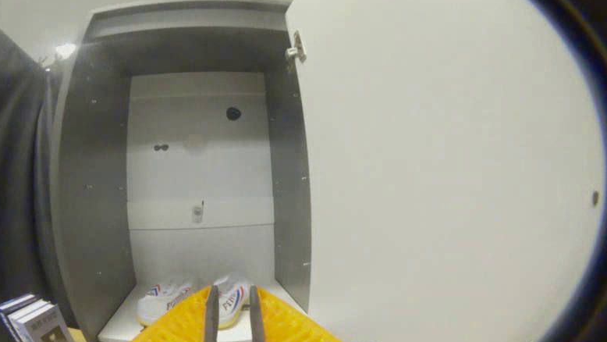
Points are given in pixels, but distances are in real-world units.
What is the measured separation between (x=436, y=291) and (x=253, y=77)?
627 mm

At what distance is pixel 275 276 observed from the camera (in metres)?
0.55

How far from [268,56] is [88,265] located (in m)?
0.55

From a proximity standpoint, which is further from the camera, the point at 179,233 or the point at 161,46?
the point at 179,233

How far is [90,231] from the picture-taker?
264 mm

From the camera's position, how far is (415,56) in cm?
16.7

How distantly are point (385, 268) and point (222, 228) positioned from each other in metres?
0.41

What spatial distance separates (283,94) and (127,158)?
0.37 m

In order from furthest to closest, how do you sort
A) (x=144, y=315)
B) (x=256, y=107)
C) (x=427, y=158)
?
(x=256, y=107), (x=144, y=315), (x=427, y=158)

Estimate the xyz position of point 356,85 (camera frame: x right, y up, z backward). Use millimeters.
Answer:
(57, 98, -245)

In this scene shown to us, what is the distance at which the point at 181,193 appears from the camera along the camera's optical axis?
1.669 feet

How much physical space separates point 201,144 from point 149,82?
0.760ft

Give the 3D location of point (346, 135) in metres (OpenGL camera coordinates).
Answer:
(0.047, 0.044, -0.274)

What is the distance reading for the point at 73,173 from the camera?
0.756 feet

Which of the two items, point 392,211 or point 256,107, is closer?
point 392,211

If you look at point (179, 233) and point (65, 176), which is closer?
point (65, 176)

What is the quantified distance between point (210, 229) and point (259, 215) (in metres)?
0.12

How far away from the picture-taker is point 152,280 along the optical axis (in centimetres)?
45.9

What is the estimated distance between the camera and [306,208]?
1.259ft

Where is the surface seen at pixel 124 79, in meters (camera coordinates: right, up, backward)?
(-0.377, 0.248, -0.431)

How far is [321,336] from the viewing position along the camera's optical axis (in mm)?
88

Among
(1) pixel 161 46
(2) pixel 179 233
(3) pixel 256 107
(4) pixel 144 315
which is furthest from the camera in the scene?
(3) pixel 256 107

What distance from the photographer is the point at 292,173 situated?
43.8 cm
